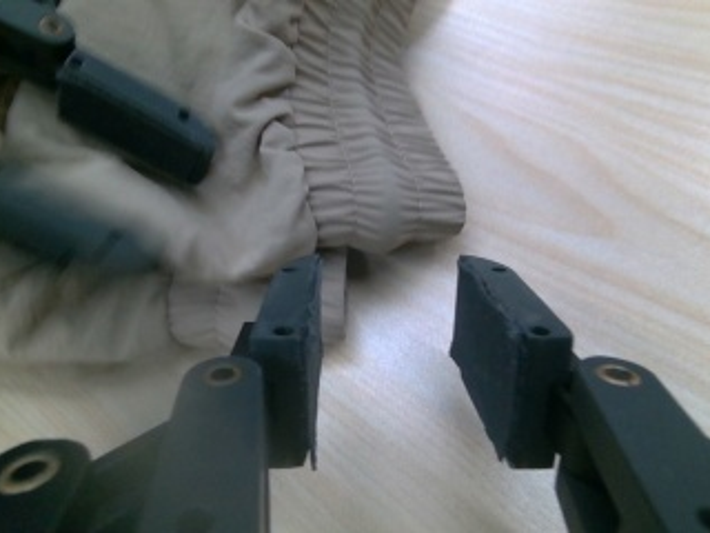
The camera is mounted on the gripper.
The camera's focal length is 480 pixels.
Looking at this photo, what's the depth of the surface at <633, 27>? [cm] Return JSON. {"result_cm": 18.9}
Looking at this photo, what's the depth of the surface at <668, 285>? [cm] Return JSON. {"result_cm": 13.5}
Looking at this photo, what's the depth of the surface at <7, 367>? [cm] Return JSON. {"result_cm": 15.3}
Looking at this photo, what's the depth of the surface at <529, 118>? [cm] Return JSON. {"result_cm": 17.3}
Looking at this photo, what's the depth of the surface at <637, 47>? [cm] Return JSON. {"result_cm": 18.3}
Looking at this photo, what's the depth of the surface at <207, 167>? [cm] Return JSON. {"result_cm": 12.5}
